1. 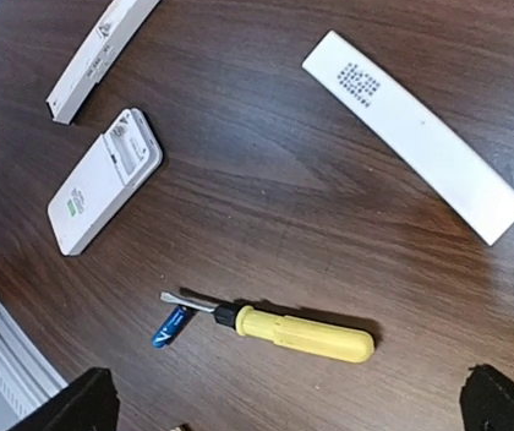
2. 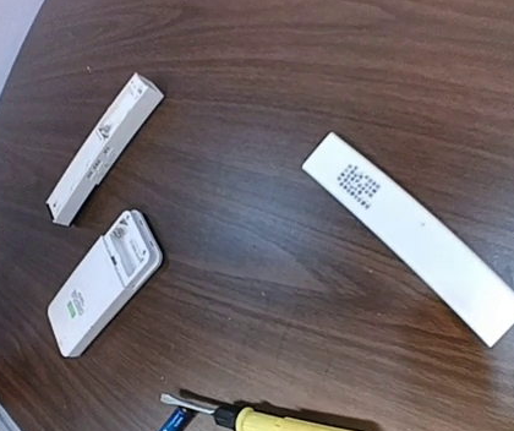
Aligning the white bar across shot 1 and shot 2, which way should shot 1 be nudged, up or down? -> down
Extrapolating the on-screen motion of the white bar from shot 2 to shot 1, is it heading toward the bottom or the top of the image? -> the top
